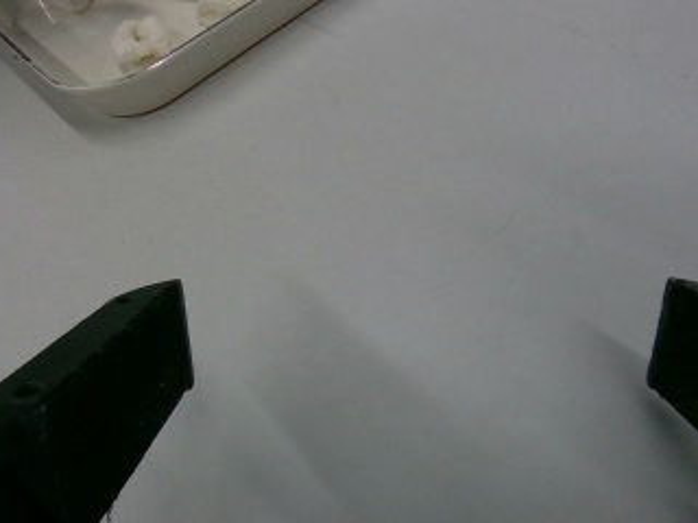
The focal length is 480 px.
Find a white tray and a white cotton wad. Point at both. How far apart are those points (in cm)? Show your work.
White tray: pixel (55, 38), depth ≈ 21.7 cm
White cotton wad: pixel (142, 46), depth ≈ 18.5 cm
Gap across the image ≈ 5.9 cm
Depth gap = 21.7 - 18.5 = 3.2 cm
Distance = √(gap across the image² + depth gap²) = √(5.9² + 3.2²) = 6.7 cm
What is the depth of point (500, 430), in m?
0.099
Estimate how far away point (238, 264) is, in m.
0.132
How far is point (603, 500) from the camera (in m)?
0.089
